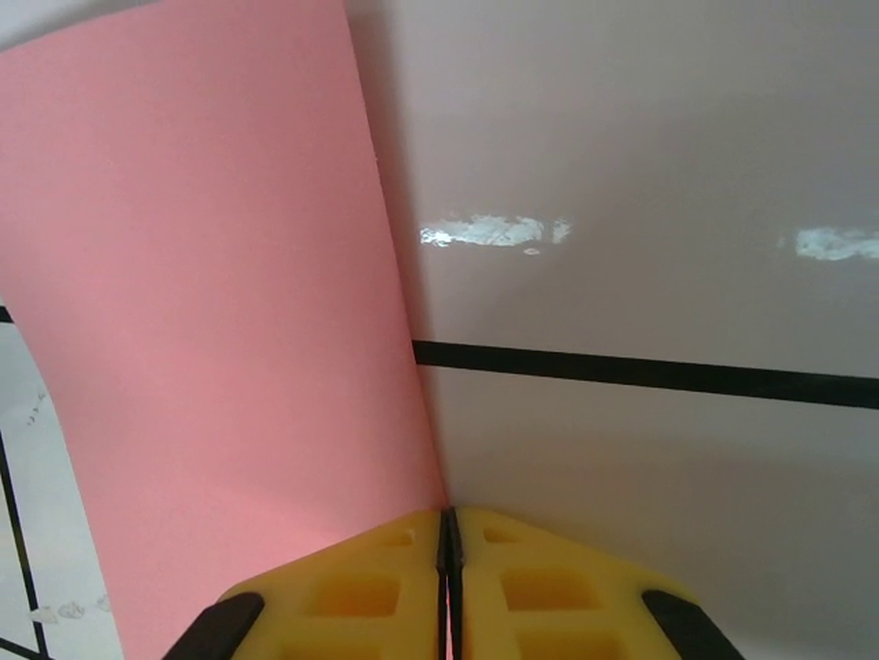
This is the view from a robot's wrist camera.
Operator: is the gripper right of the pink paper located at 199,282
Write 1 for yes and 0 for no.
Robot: 1
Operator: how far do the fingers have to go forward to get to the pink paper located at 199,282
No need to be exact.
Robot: 0.03m
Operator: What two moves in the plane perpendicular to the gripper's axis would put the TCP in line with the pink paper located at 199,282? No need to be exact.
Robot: left 0.05m, up 0.04m
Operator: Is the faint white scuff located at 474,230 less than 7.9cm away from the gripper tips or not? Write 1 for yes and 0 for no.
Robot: 1
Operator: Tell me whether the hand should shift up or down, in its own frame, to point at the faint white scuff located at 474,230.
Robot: up
